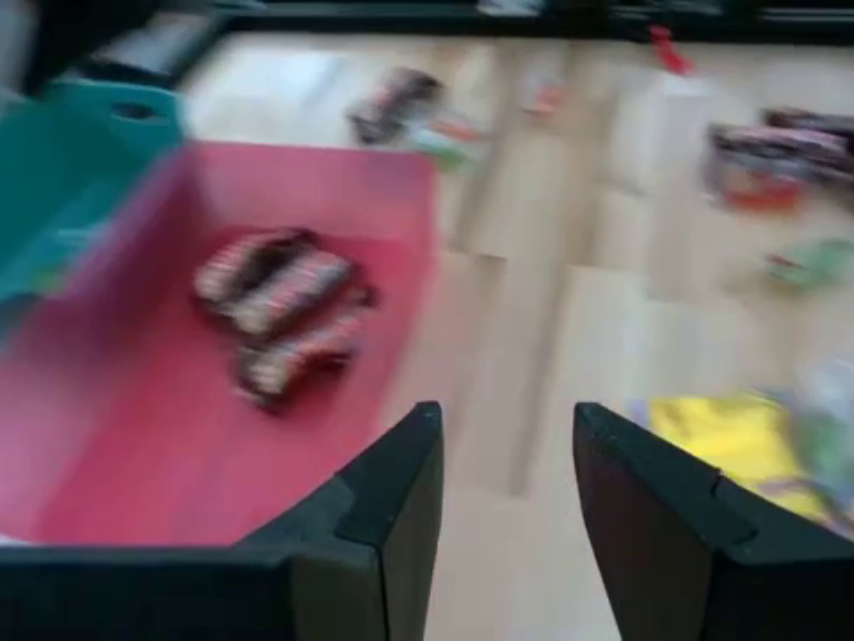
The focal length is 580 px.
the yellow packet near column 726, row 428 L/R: right
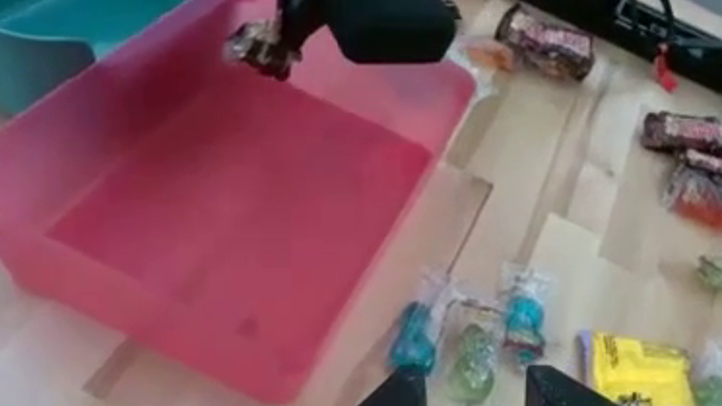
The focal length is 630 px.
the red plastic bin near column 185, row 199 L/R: left
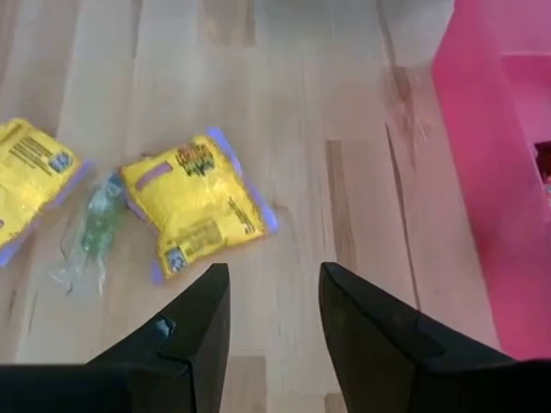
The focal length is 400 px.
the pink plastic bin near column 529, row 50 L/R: right
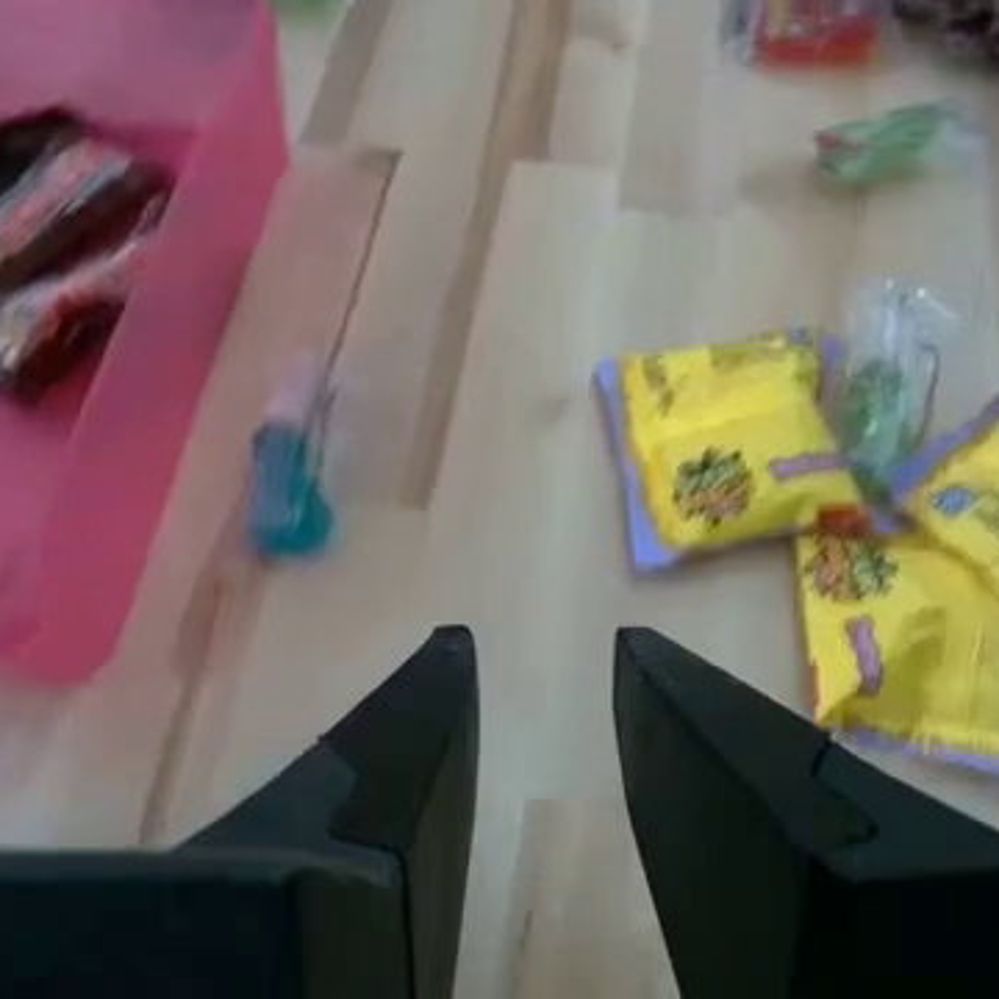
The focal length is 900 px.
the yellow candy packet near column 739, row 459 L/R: right
